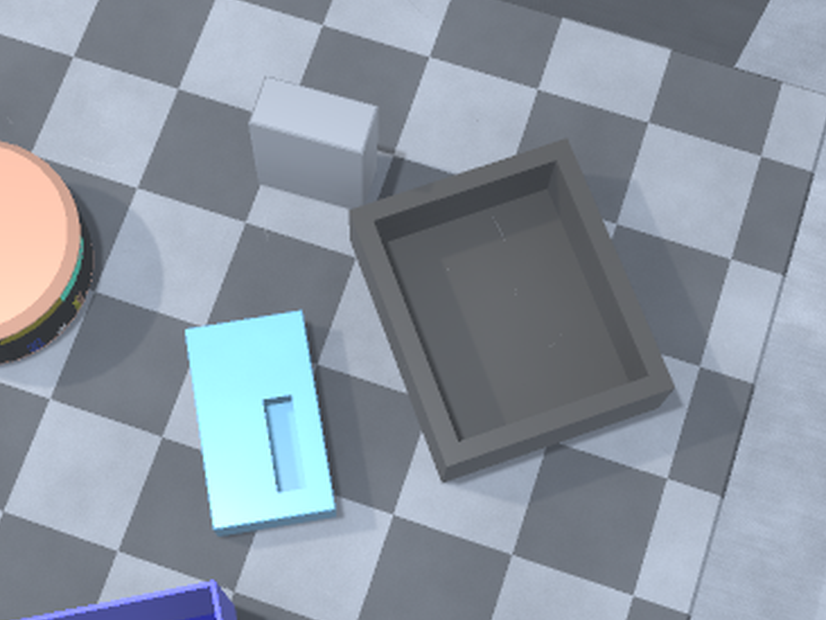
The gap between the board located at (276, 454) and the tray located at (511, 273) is 29 mm.
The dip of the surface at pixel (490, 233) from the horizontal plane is 0°.
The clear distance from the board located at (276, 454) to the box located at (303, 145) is 52 mm.
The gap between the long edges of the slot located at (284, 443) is 11 mm.
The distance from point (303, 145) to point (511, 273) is 100 mm.
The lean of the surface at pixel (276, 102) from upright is 90°.
